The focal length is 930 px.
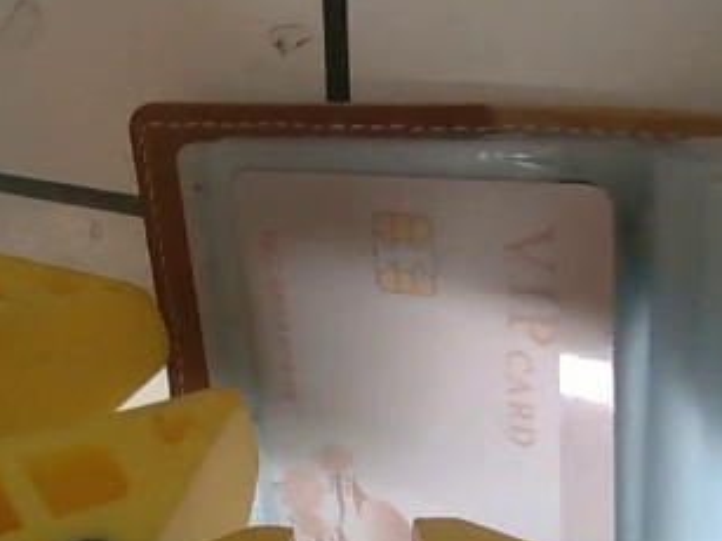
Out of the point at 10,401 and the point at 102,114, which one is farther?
the point at 102,114

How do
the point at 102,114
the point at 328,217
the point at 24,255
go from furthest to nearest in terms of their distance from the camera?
the point at 24,255, the point at 102,114, the point at 328,217

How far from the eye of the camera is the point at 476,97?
123 mm

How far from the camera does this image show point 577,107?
117mm

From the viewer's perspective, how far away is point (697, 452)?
11.4 cm

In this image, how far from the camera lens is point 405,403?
5.26 inches

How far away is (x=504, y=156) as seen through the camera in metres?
0.11

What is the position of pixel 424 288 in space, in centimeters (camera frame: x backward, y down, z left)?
(-12.5, 0.2, -0.8)

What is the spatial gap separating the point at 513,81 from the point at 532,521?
60 mm

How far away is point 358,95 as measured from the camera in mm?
131

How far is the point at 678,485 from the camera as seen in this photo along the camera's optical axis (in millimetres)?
116

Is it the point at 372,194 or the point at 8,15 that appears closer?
the point at 372,194

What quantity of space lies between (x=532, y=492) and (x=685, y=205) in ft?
0.15

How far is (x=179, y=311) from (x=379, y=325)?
0.129 feet

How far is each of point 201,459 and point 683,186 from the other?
64 mm

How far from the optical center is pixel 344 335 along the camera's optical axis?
0.442 ft

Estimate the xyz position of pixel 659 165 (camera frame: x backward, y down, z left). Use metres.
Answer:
(-0.107, -0.012, -0.034)

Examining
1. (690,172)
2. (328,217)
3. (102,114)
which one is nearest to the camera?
(690,172)

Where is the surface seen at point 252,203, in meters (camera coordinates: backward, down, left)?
(-0.135, -0.010, 0.016)

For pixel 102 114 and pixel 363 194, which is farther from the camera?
pixel 102 114

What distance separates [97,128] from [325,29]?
50 mm

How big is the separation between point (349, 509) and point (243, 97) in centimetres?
6.6

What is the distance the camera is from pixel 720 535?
11.6cm
